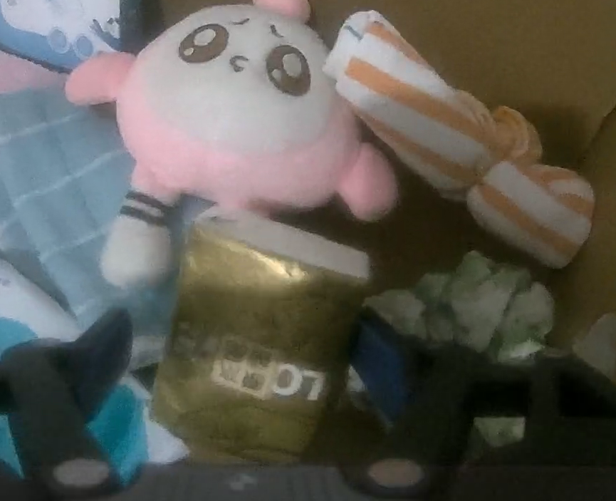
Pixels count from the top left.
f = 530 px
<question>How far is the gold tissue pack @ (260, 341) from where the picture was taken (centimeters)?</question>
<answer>14.1 cm</answer>
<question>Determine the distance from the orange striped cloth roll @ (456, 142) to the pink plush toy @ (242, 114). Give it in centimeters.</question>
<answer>7.9 cm</answer>
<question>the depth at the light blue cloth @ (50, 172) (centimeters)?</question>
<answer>20.0 cm</answer>
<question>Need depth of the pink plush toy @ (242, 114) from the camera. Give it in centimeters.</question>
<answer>17.7 cm</answer>
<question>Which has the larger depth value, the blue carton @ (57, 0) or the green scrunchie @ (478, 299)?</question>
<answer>the blue carton</answer>
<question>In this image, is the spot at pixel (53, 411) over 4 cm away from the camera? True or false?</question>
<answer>true</answer>
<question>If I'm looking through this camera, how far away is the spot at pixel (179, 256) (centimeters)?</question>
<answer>19.1 cm</answer>
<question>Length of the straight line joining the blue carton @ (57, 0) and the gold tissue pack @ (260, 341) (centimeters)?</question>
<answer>21.2 cm</answer>
